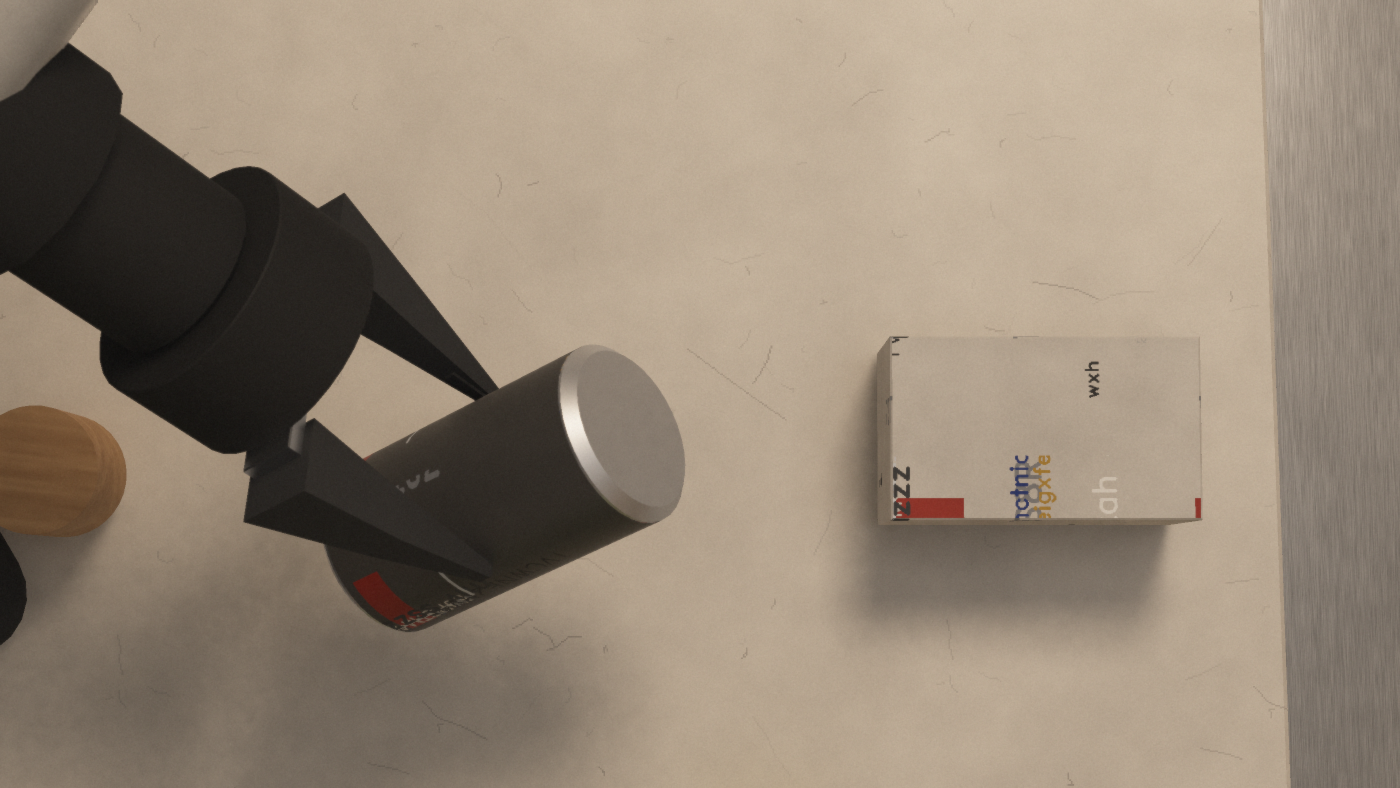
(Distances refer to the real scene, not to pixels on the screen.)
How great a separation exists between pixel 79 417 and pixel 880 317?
12.94 inches

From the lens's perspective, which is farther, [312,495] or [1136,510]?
[1136,510]

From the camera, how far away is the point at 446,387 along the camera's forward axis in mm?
1041

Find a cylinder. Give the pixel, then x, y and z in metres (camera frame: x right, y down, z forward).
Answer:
(57, 472), at (-0.253, 0.031, 0.989)

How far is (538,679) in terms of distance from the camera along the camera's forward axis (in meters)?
1.032

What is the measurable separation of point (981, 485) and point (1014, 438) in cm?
2.2

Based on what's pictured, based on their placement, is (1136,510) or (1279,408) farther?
(1279,408)

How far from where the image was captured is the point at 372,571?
0.888 m

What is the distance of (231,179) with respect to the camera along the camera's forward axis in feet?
2.688

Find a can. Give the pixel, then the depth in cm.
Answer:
(525, 483), 85.0 cm

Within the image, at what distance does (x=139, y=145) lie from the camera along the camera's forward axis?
2.510ft

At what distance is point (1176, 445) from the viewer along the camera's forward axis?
966mm

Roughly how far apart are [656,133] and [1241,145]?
0.801ft

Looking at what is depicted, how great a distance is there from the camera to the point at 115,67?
1052mm

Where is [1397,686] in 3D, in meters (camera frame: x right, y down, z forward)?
(0.497, 0.208, 1.791)

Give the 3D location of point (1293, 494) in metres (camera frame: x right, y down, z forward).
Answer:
(0.425, 0.072, 1.802)

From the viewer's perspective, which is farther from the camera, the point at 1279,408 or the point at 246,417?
the point at 1279,408

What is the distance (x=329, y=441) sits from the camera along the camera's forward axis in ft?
2.655

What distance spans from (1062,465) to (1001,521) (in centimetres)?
3.5
